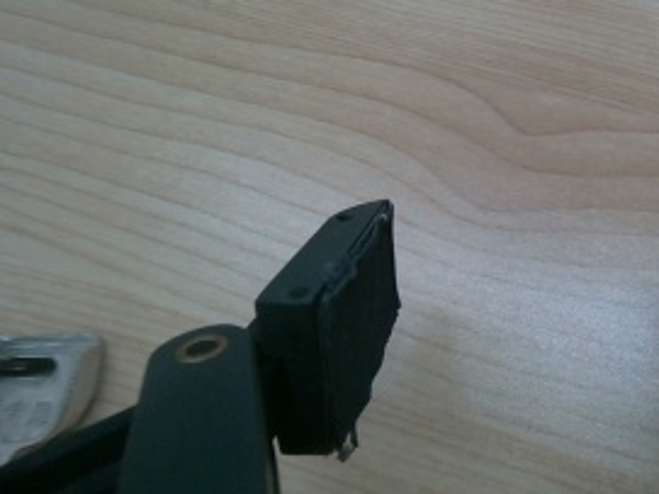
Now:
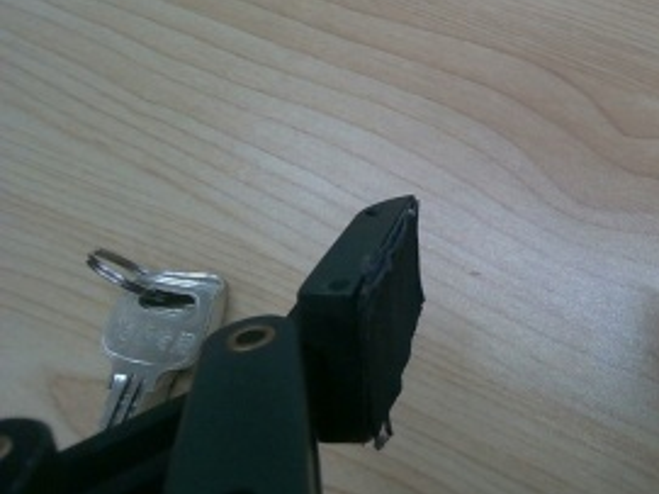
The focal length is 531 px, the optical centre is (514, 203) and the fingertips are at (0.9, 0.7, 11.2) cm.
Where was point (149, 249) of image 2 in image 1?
[14, 315]
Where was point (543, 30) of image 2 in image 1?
[434, 39]
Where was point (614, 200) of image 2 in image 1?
[516, 201]
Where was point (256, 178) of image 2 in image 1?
[136, 223]
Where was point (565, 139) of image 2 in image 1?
[462, 145]
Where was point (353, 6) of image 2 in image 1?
[238, 34]
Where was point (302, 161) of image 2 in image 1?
[187, 199]
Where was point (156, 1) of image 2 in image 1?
[24, 50]
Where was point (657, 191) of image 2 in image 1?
[561, 186]
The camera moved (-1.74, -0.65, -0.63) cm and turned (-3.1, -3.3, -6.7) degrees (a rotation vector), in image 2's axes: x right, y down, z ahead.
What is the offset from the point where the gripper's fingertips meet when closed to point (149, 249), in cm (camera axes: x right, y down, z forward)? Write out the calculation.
In image 1: (14, 315)
Lens distortion: small
Without the rotation = (14, 315) rotated by (3.1, 3.3, 6.7) degrees = (65, 227)
Parallax in x = 65 - 149 = -84 px
Pixels from centre = 65 - 514 = -449 px
Depth = (focal length * move right - pixels from centre * move ahead) / parallax = (531 * (-1.74) - (-449) * (-0.63)) / (-84) = (-923.94 - 282.87) / (-84) = -1206.81 / (-84) = 14.4 cm
Right of the camera = (x - centre x) * depth / focal length = (149 - 514) * 14.4 / 531 = -9.9 cm
Down from the camera = (y - centre y) * depth / focal length = (249 - 203) * 14.4 / 531 = 1.2 cm
Offset = (right, down, depth) - fingertips = (-9.9, 1.2, 14.4) - (0.9, 0.7, 11.2) = (-10.8, 0.5, 3.2) cm
Between the fingers? no
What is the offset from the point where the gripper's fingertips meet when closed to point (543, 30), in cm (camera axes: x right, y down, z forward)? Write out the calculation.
In image 1: (434, 39)
Lens distortion: small
Without the rotation = (434, 39) rotated by (3.1, 3.3, 6.7) degrees = (485, 2)
Parallax in x = 485 - 543 = -58 px
Pixels from centre = 485 - 514 = -29 px
Depth = (focal length * move right - pixels from centre * move ahead) / parallax = (531 * (-1.74) - (-29) * (-0.63)) / (-58) = (-923.94 - 18.27) / (-58) = -942.21 / (-58) = 16.2 cm
Right of the camera = (x - centre x) * depth / focal length = (543 - 514) * 16.2 / 531 = 0.9 cm
Down from the camera = (y - centre y) * depth / focal length = (30 - 203) * 16.2 / 531 = -5.3 cm
Offset = (right, down, depth) - fingertips = (0.9, -5.3, 16.2) - (0.9, 0.7, 11.2) = (0.0, -6.0, 5.0) cm
Between the fingers? no
